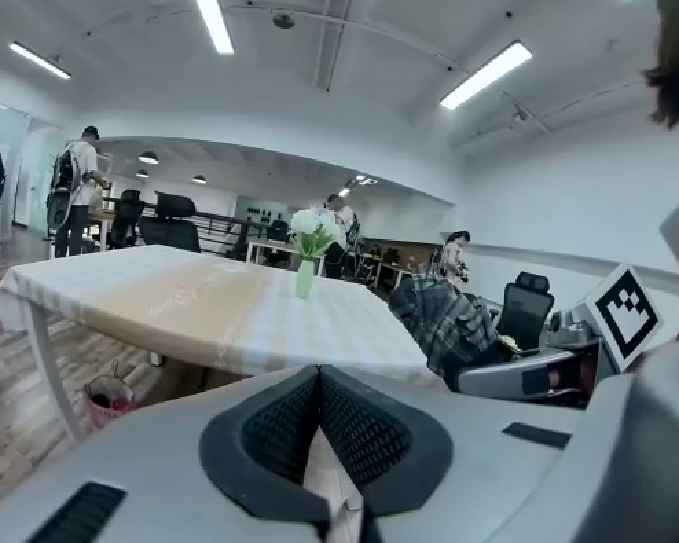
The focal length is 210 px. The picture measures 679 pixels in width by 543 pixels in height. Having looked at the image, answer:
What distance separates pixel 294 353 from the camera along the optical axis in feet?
1.269

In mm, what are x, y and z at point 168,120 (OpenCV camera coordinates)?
(-3099, -2843, 2561)

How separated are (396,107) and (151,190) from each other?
6.744m

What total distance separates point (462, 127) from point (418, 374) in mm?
4781

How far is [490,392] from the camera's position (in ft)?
0.446

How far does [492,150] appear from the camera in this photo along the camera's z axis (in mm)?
3338

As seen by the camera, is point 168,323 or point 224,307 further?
point 224,307

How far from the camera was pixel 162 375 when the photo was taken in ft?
3.234

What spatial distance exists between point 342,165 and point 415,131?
5.885 ft

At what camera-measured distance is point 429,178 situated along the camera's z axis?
12.744 ft

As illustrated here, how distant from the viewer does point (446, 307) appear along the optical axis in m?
0.190

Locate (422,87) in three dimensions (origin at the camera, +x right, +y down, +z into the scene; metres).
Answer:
(1.465, -3.070, 2.703)

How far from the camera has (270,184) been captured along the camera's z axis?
5.238 meters

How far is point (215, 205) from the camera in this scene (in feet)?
16.413

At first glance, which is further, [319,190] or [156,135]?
[319,190]

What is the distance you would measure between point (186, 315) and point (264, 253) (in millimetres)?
4669

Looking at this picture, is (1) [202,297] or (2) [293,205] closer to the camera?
(1) [202,297]

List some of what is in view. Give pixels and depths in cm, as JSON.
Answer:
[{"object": "plaid shirt", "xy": [446, 316], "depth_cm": 18.5}]
